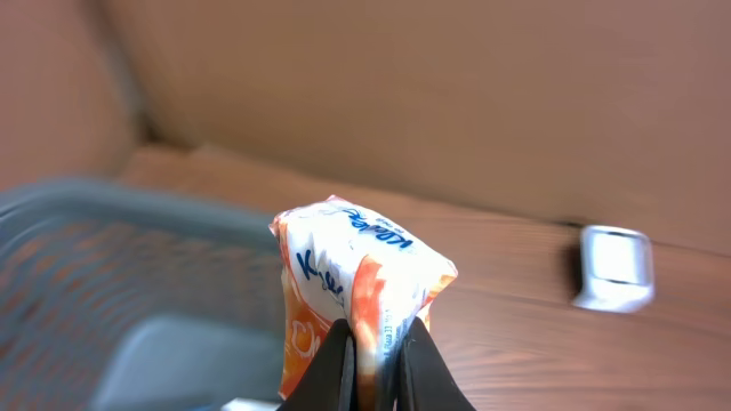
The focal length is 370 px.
point-to-point distance the spot at (141, 110)–the spot at (219, 86) (m)	0.178
the spot at (377, 380) or the spot at (448, 140) farther away	spot at (448, 140)
closest between the spot at (565, 240) and the spot at (219, 86)	spot at (219, 86)
